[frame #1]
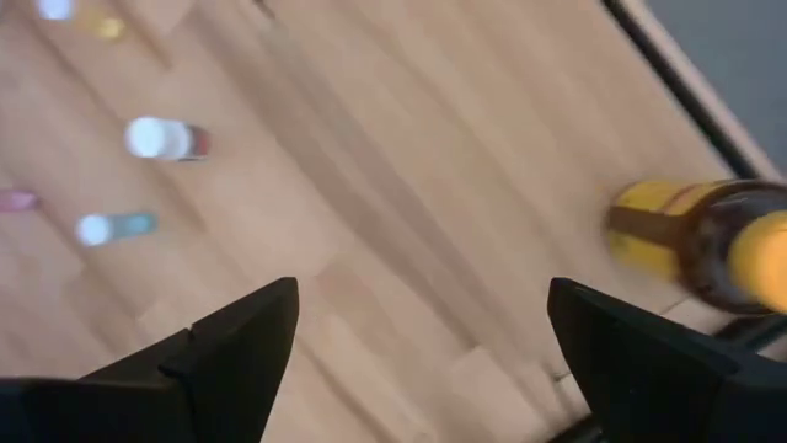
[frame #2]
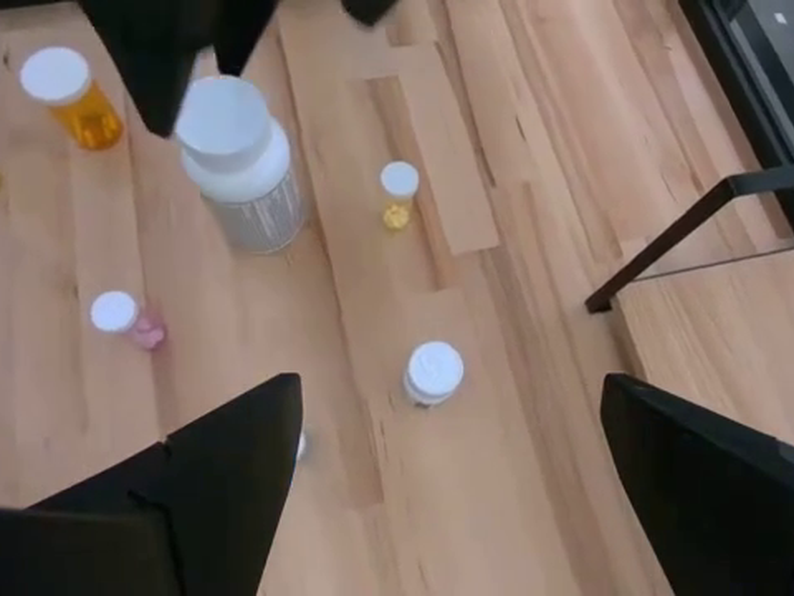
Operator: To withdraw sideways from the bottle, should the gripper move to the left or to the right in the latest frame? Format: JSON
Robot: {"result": "right"}
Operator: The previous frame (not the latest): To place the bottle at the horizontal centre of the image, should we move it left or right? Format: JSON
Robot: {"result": "left"}
